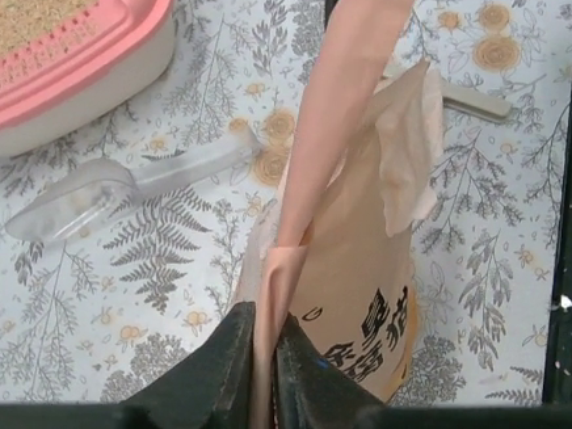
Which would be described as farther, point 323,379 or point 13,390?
point 13,390

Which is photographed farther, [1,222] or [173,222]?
[1,222]

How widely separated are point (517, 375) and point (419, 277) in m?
0.10

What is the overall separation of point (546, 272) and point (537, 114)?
139mm

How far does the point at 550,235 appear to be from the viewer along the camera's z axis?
402 mm

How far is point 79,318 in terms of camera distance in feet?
1.44

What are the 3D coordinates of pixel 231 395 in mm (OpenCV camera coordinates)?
(-9, 29, 80)

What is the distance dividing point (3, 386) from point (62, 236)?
0.14 metres

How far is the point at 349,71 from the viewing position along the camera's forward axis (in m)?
0.12

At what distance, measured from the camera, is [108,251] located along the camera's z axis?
459 mm

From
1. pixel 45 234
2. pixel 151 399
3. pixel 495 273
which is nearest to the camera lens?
pixel 151 399

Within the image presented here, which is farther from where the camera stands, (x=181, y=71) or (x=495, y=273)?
(x=181, y=71)

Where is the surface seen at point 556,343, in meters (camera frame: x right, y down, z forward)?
(0.198, 0.094, 0.373)

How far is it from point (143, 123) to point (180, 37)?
10.6 cm

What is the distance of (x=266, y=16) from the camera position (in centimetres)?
53.9

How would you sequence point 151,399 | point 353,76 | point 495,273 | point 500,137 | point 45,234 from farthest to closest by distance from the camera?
point 45,234 > point 500,137 > point 495,273 > point 353,76 > point 151,399

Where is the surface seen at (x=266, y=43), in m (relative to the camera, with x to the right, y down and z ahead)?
(-0.019, -0.168, 0.524)

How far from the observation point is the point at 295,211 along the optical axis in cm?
12.4

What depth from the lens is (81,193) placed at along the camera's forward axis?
489 millimetres

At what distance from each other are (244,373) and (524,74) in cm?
44.9

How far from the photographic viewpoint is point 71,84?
43.6cm

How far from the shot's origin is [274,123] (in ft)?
1.59

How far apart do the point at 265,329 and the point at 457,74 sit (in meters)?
0.42
